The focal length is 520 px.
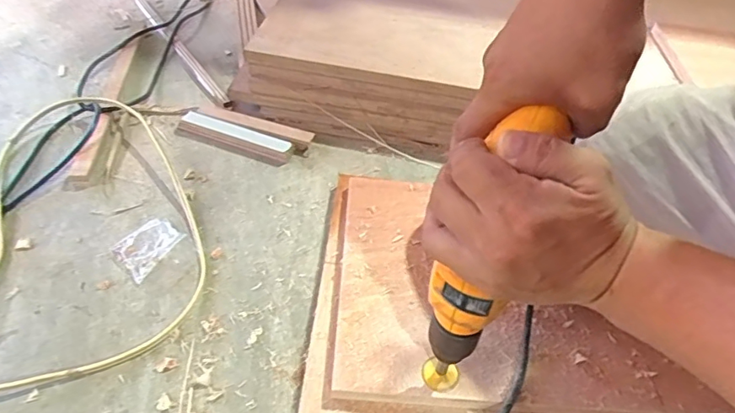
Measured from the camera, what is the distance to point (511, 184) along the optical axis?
0.27m

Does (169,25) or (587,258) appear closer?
(587,258)

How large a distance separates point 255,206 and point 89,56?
1.490ft

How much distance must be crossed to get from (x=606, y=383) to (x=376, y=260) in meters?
0.26

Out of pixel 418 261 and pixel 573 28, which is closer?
pixel 573 28

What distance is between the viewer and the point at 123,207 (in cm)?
65.1

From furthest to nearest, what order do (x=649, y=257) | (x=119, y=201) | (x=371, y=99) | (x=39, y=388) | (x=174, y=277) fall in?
(x=371, y=99) → (x=119, y=201) → (x=174, y=277) → (x=39, y=388) → (x=649, y=257)

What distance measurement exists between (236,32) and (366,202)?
531mm

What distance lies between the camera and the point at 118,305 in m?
0.56

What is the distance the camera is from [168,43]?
92.7 cm

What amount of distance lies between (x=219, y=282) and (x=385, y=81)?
370 millimetres

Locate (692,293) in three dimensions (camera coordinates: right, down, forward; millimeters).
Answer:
(157, 42, 252)

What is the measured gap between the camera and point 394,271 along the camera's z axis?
22.45 inches

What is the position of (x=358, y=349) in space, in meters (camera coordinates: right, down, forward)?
(-0.008, 0.137, 0.502)

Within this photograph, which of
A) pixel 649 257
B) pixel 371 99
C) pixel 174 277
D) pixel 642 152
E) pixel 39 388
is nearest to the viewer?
pixel 649 257

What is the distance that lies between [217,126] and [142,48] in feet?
0.85

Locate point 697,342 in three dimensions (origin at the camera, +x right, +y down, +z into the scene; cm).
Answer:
(15.7, 6.5, 24.9)

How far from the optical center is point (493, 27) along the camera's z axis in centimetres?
87.5

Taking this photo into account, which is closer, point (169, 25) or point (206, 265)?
point (206, 265)

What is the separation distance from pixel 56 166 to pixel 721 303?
0.71 m

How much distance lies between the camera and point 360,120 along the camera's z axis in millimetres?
786

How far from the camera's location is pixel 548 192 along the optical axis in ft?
0.89

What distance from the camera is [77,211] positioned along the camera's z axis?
64.2cm
